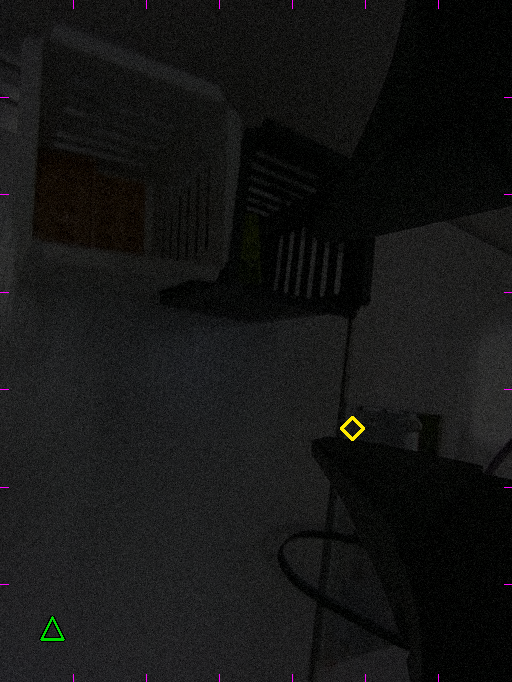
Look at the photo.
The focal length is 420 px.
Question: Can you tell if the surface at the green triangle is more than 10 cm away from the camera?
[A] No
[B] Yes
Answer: [B] Yes

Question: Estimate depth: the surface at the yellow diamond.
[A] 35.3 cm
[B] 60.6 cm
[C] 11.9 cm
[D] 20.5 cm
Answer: [A] 35.3 cm

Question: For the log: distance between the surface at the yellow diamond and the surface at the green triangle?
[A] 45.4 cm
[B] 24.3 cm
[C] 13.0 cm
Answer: [B] 24.3 cm

